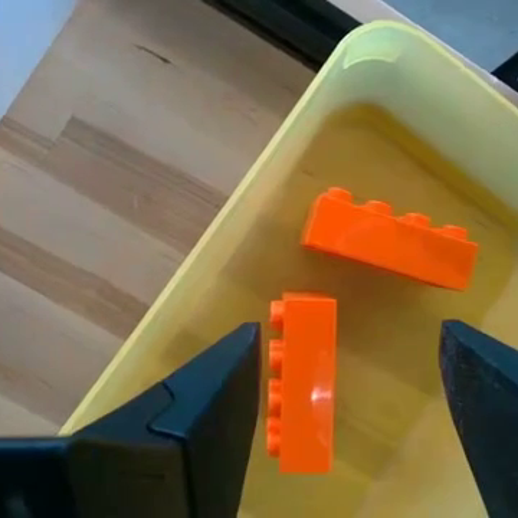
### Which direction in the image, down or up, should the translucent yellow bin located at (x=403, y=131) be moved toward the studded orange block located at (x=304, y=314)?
down

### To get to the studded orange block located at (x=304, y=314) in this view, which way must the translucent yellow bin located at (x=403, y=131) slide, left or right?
left

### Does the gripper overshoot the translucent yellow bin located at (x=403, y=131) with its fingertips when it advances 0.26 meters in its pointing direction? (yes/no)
yes

